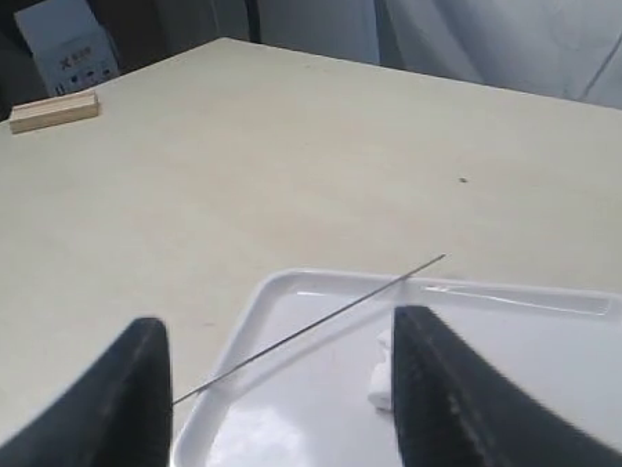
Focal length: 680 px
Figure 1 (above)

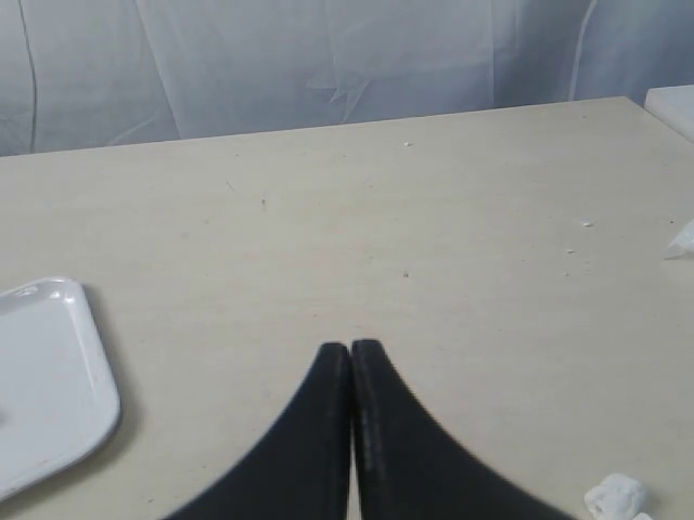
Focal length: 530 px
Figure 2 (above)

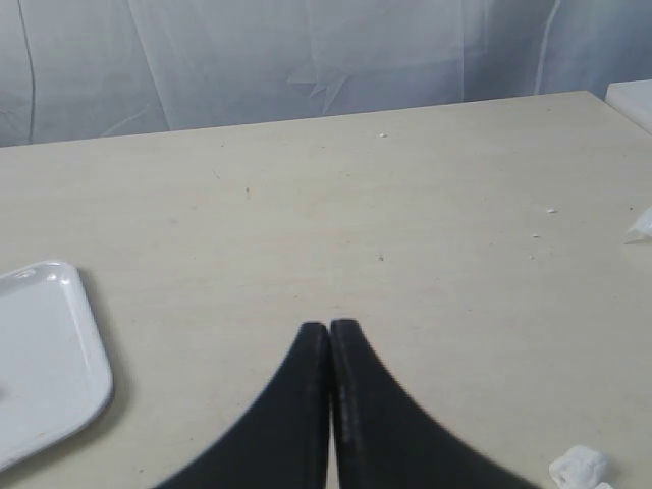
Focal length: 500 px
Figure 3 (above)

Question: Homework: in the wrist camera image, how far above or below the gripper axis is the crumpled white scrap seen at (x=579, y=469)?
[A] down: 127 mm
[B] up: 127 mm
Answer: [A] down: 127 mm

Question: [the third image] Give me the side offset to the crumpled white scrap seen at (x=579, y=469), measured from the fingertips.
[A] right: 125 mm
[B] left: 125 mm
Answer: [A] right: 125 mm

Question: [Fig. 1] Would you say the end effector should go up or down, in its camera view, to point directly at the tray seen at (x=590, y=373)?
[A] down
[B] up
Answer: [A] down

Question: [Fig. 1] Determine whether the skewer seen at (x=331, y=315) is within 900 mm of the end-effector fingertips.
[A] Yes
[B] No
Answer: [A] Yes

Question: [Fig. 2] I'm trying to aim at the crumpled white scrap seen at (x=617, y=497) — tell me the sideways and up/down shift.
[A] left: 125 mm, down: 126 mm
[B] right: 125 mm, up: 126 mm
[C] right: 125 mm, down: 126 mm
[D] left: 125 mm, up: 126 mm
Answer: [C] right: 125 mm, down: 126 mm

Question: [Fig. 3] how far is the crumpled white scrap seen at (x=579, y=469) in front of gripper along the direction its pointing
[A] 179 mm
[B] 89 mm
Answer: [B] 89 mm

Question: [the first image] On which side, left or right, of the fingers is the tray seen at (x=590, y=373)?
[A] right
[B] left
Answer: [A] right

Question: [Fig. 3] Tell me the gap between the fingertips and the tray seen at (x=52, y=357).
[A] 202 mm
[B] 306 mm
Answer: [B] 306 mm

